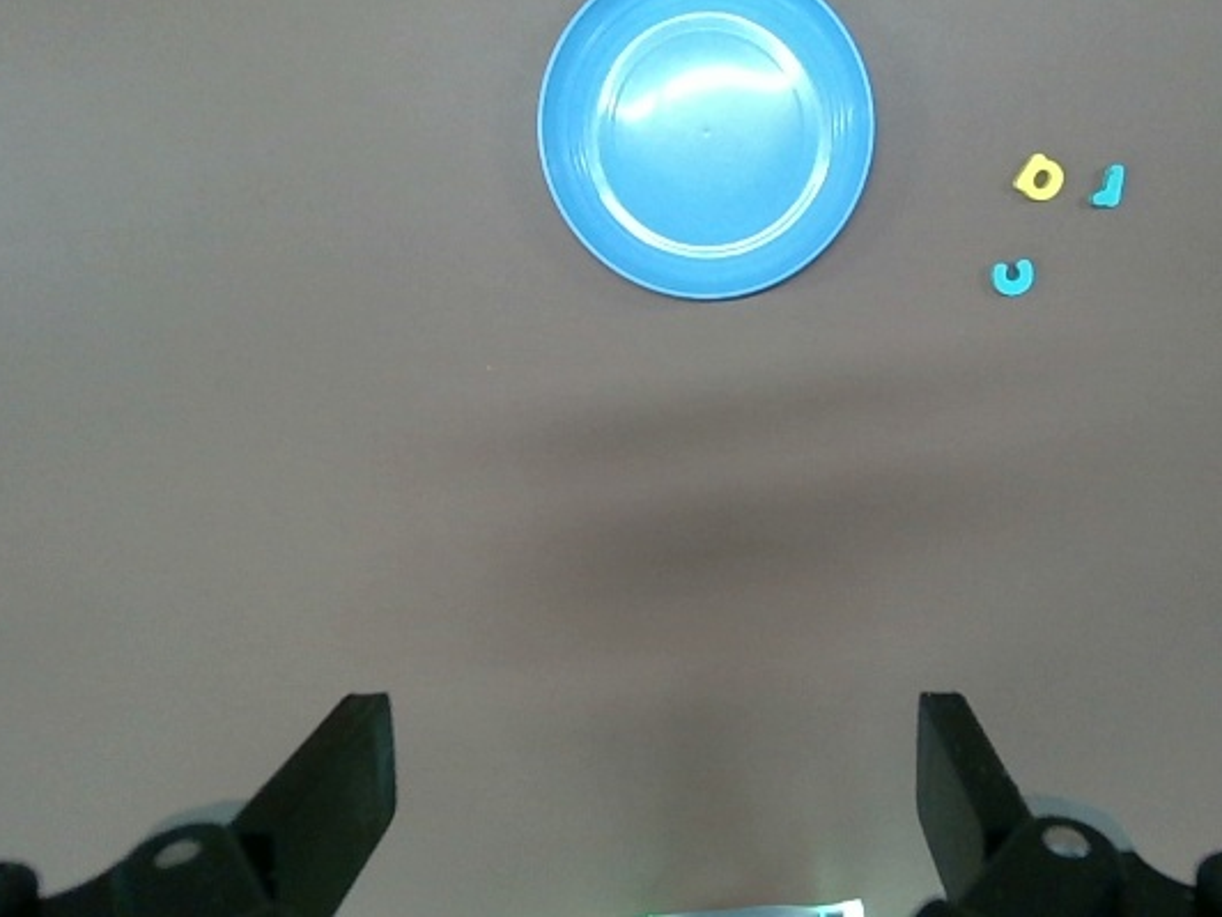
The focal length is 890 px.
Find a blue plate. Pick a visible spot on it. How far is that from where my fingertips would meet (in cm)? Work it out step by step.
Where the fingertips would meet: pixel (658, 712), depth ≈ 16.4 cm
Blue plate: pixel (704, 99), depth ≈ 53.7 cm
Ahead = object depth - fingertip depth = 53.7 - 16.4 = 37.3 cm
Right of the fingertips ≈ 0.4 cm
Down from the fingertips ≈ -22.8 cm
Straight-line distance = √(ahead² + right² + down²) = √(37.3² + 0.4² + (-22.8)²) = 43.7 cm
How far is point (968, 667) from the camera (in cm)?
61.2
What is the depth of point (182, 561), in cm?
60.9
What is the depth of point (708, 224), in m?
0.550
